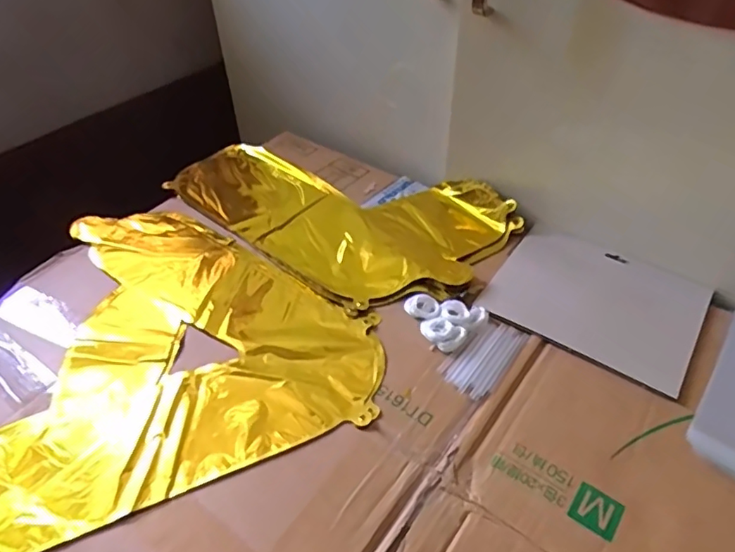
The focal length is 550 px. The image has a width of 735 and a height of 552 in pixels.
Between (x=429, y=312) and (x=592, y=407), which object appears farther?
(x=429, y=312)

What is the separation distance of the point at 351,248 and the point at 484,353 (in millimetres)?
194

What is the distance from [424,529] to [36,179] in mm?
817

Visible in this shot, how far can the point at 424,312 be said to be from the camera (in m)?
0.541

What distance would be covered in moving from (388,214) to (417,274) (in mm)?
123

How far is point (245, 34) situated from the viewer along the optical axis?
3.228 ft

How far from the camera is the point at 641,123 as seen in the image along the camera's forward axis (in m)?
0.665

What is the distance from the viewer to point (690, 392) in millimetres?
483

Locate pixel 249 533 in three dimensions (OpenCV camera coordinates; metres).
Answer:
(-0.086, 0.188, 0.399)

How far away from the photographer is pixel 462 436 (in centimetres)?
45.3

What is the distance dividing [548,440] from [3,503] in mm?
429

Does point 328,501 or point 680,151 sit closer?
point 328,501

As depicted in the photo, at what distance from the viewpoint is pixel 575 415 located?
0.470m

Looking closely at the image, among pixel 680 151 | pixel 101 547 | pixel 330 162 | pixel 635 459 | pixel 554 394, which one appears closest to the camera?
pixel 101 547

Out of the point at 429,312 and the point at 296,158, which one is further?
the point at 296,158

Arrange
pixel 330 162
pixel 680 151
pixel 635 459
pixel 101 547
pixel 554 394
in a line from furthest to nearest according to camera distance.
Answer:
pixel 330 162, pixel 680 151, pixel 554 394, pixel 635 459, pixel 101 547

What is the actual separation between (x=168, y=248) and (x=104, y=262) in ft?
0.224

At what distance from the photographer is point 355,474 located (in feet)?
1.403

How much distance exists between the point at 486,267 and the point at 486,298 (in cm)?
5.6

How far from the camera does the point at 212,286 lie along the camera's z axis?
0.574 metres

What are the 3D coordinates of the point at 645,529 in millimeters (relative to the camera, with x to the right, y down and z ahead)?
(203, 185, 398)

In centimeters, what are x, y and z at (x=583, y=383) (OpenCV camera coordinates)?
(19.6, 9.7, 49.3)

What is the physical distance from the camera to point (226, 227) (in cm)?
65.8
